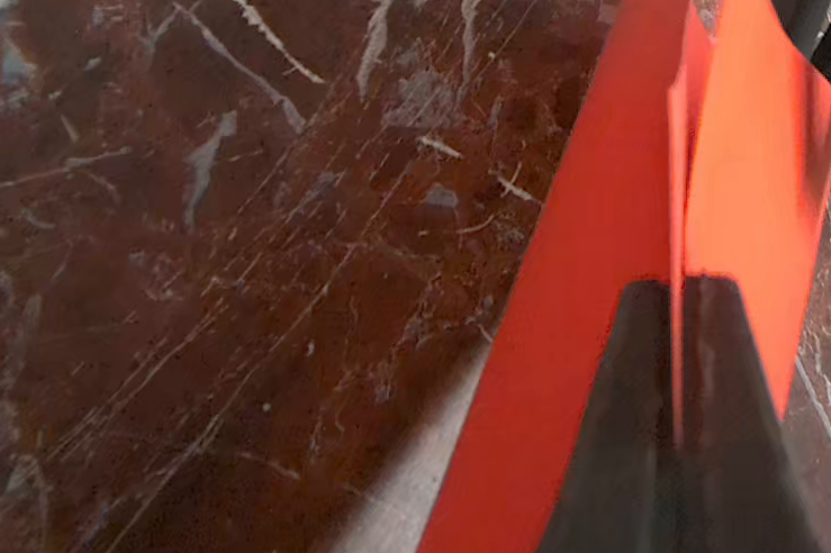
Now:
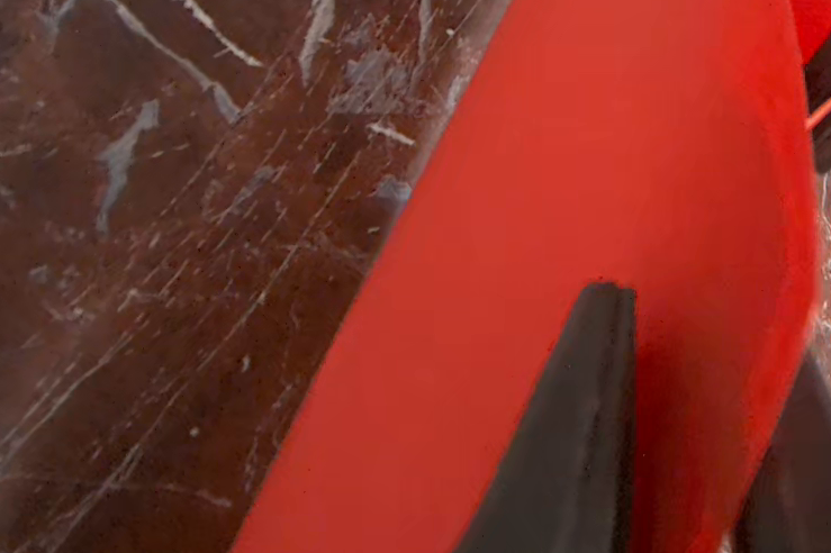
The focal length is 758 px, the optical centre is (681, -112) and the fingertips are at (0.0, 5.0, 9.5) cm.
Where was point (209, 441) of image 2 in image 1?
[278, 416]
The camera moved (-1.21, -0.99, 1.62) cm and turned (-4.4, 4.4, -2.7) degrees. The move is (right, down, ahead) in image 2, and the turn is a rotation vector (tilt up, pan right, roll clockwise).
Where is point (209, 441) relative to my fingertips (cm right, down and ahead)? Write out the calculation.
Match in image 1: (278, 416)
Lens distortion: small
Without the rotation = (278, 416) rotated by (4.4, -4.4, 2.7) degrees = (199, 335)
Parallax in y = 335 - 441 = -106 px
Pixels from centre = 335 - (-112) = 447 px
Depth = (focal length × move down - pixels from centre × move ahead) / parallax = (758 × (-0.99) - 447 × 1.62) / (-106) = (-750.42 - 724.14) / (-106) = -1474.56 / (-106) = 13.9 cm
Right of the camera ≈ -8.7 cm
Down from the camera ≈ 9.5 cm
From the fingertips = (right, down, depth) - fingertips = (-8.7, 9.5, 13.9) - (0.0, 5.0, 9.5) = (-8.7, 4.5, 4.4) cm
Would closing now pinch that exact spot? no
